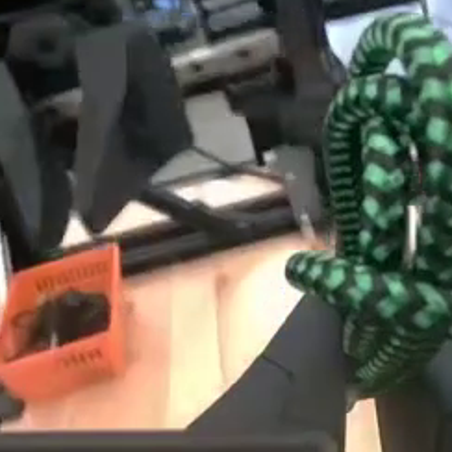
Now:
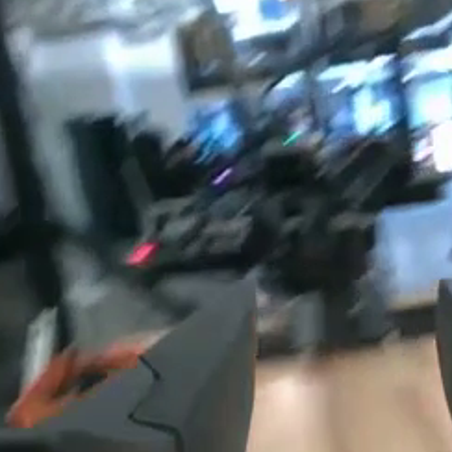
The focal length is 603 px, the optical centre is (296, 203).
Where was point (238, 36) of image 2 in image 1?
out of view
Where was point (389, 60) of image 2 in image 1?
out of view
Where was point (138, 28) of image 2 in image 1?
out of view
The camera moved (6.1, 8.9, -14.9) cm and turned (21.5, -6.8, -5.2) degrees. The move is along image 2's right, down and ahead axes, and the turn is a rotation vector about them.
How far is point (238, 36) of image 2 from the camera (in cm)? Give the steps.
Same point in image 1: out of view, so can't triangulate
Depth ≈ 471.5 cm
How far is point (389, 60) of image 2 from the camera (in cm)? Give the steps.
Same point in image 1: out of view, so can't triangulate
Depth ≈ 184.1 cm
